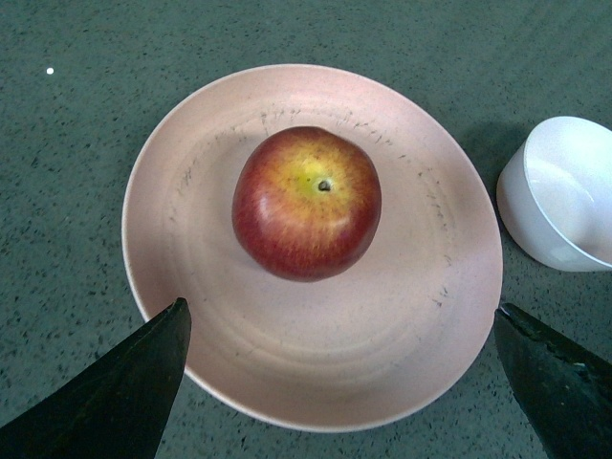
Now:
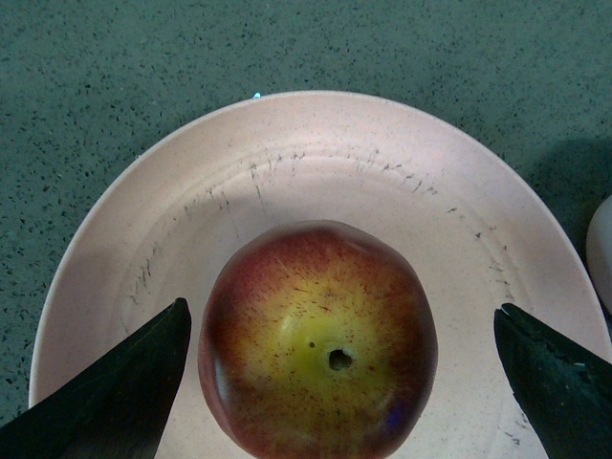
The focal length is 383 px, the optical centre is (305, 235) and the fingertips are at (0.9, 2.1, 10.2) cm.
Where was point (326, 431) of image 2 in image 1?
[315, 219]
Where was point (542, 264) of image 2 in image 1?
[461, 191]
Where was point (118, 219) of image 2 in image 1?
[172, 135]
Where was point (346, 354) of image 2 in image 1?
[328, 183]
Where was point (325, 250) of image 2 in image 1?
[317, 131]
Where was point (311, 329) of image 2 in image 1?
[308, 169]
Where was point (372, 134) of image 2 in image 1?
[348, 100]
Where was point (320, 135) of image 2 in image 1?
[311, 98]
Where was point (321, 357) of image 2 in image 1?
[314, 185]
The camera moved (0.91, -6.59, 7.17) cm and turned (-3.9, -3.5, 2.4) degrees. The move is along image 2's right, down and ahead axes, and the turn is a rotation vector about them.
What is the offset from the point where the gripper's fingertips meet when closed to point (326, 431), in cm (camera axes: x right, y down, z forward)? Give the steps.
In image 1: (315, 219)
Lens distortion: small
With the camera's turn undone = (315, 219) rotated by (3.9, 3.5, -2.4) degrees = (337, 192)
Disparity in y = 192 − 431 = -239 px
Pixels from centre = 192 − 235 = -43 px
Depth = (focal length × move down − pixels from centre × move ahead) ÷ disparity = (383 × (-6.59) − (-43) × 7.17) ÷ (-239) = (-2523.97 − (-308.31)) ÷ (-239) = -2215.66 ÷ (-239) = 9.3 cm
Right of the camera = (x − centre x) × depth ÷ focal length = (326 − 305) × 9.3 ÷ 383 = 0.5 cm
Down from the camera = (y − centre y) × depth ÷ focal length = (431 − 235) × 9.3 ÷ 383 = 4.8 cm
From the fingertips = (right, down, depth) − fingertips = (0.5, 4.8, 9.3) − (0.9, 2.1, 10.2) = (-0.4, 2.7, -0.9) cm
Between the fingers? no
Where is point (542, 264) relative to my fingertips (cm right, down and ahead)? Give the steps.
In image 1: (461, 191)
Lens distortion: small
With the camera's turn undone = (461, 191) rotated by (3.9, 3.5, -2.4) degrees = (488, 155)
Disparity in y = 155 − 264 = -109 px
Pixels from centre = 155 − 235 = -80 px
Depth = (focal length × move down − pixels from centre × move ahead) ÷ disparity = (383 × (-6.59) − (-80) × 7.17) ÷ (-109) = (-2523.97 − (-573.6)) ÷ (-109) = -1950.37 ÷ (-109) = 17.9 cm
Right of the camera = (x − centre x) × depth ÷ focal length = (542 − 305) × 17.9 ÷ 383 = 11.1 cm
Down from the camera = (y − centre y) × depth ÷ focal length = (264 − 235) × 17.9 ÷ 383 = 1.4 cm
From the fingertips = (right, down, depth) − fingertips = (11.1, 1.4, 17.9) − (0.9, 2.1, 10.2) = (10.2, -0.7, 7.7) cm
Between the fingers? no
